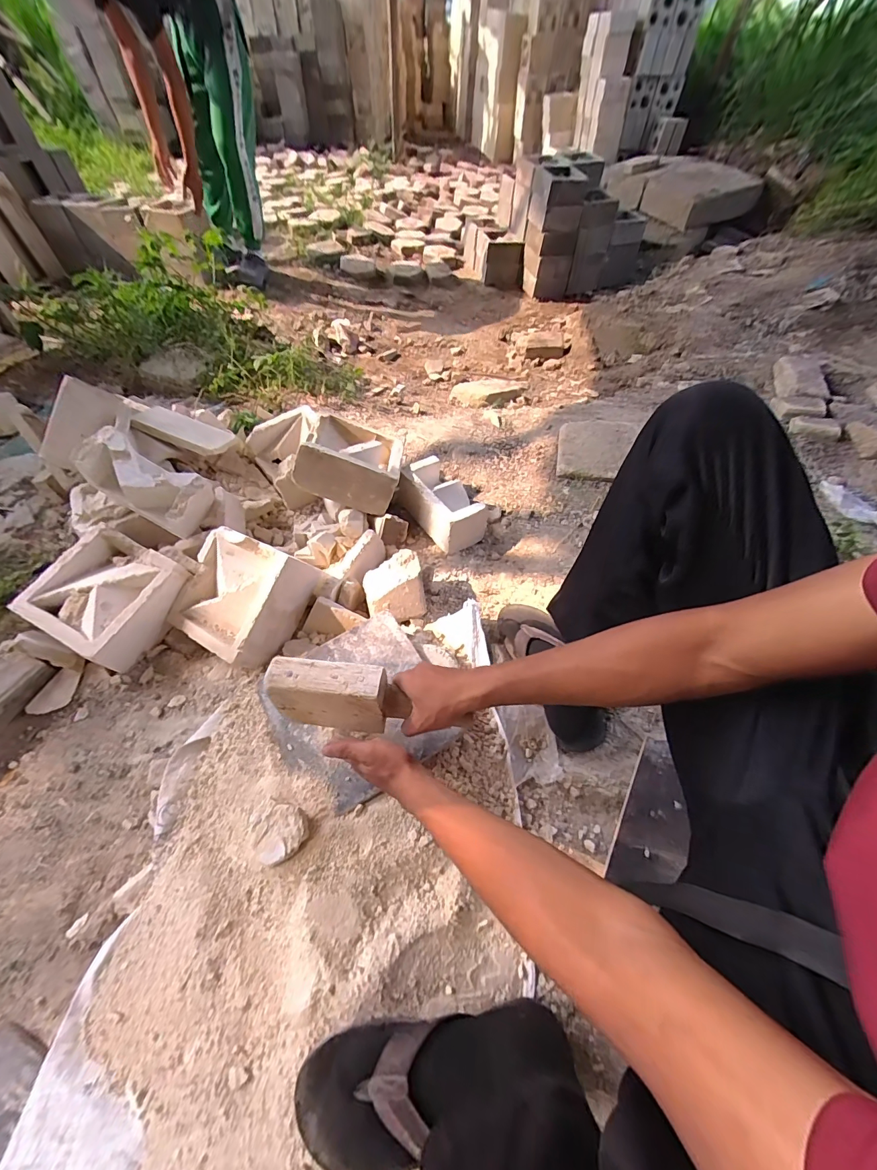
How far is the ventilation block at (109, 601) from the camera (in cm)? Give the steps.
Edges: (54, 562), (164, 634)
Actual span: about 23.8 cm
Span in pixels = sqrt((164 - 54)^2 + (634 - 562)^2) = 131 px
Focal length: about 420 px
Depth = focal length * actual span / span in pixels = 420 * 23.8 / 131 = 76.3 cm
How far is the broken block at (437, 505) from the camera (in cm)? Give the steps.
Edges: (406, 465), (475, 544)
Actual span: about 23.3 cm
Span in pixels = sqrt((475 - 406)^2 + (544 - 465)^2) = 105 px
Depth = focal length * actual span / span in pixels = 420 * 23.3 / 105 = 93.2 cm
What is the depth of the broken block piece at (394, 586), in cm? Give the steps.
Edges: (401, 549), (400, 623)
Actual span: about 13.7 cm
Span in pixels = sqrt((401 - 400)^2 + (623 - 549)^2) = 74 px
Depth = focal length * actual span / span in pixels = 420 * 13.7 / 74 = 77.8 cm
